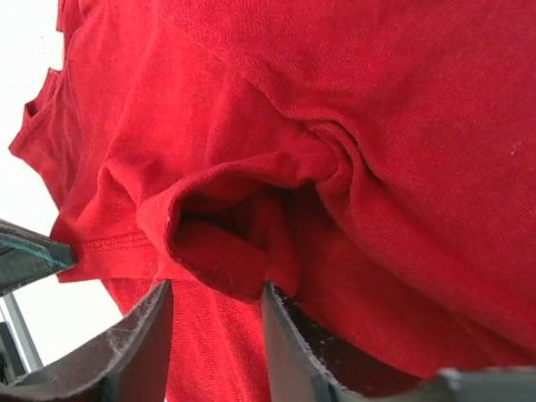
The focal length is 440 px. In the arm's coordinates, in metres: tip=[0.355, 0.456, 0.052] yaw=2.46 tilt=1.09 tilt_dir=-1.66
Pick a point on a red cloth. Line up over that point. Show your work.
Red cloth: pixel (354, 138)
Going straight down, the gripper lands at: (223, 293)
Gap right in the image ≈ 0.036 m
Gap up in the image ≈ 0.051 m
Image right, in the arm's axes = (cos(yaw), sin(yaw)) = (cos(2.46), sin(2.46)) = (-0.777, 0.630)
Image up, in the arm's axes = (-sin(yaw), cos(yaw)) = (-0.630, -0.777)
Move = gap right × image right + gap up × image up = 0.036 × (-0.777, 0.630) + 0.051 × (-0.630, -0.777) = (-0.060, -0.017) m
Goal = tip + move = (0.355, 0.456) + (-0.060, -0.017) = (0.295, 0.439) m
Length of the move = √((-0.060)² + (-0.017)²) = 0.062 m
Already lined up (within 0.02 m)? 0.062 ≥ 0.02, so no
